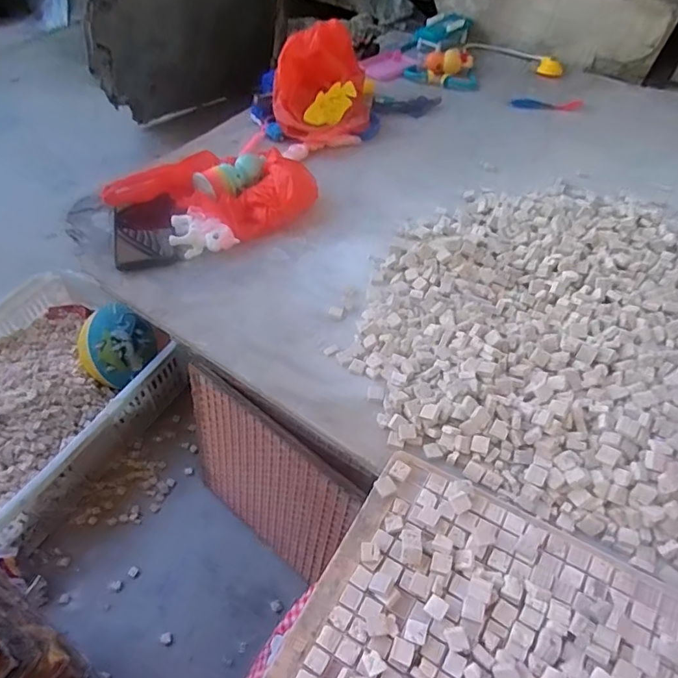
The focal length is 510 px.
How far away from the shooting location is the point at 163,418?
1.071m

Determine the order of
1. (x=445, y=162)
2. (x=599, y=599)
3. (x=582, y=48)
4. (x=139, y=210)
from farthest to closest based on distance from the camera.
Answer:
(x=582, y=48) > (x=445, y=162) > (x=139, y=210) > (x=599, y=599)

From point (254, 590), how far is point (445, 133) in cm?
87.8

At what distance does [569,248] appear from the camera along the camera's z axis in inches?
25.36

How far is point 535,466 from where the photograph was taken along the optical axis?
45.7cm

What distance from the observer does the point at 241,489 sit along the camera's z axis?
0.873 m

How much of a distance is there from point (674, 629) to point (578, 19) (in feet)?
3.645

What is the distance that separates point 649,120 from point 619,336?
580 millimetres

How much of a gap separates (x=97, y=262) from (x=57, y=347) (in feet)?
1.936

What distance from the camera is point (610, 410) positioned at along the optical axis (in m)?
0.474

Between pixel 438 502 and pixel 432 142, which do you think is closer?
pixel 438 502

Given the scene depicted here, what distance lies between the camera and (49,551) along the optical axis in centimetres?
88.6

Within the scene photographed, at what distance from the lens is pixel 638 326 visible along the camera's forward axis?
1.799ft

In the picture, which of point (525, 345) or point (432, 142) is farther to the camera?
point (432, 142)

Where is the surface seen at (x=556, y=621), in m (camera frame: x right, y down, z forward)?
(0.160, 0.210, 0.371)

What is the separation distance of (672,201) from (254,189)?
596mm

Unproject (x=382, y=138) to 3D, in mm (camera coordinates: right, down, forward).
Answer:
(69, -336, 900)

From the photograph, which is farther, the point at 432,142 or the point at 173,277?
the point at 432,142

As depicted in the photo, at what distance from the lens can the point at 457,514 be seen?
1.405ft

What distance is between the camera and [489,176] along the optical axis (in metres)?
0.823

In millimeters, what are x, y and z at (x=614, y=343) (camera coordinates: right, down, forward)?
(272, 7, 528)

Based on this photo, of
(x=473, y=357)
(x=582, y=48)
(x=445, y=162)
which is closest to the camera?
(x=473, y=357)

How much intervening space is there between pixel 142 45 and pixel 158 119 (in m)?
0.440
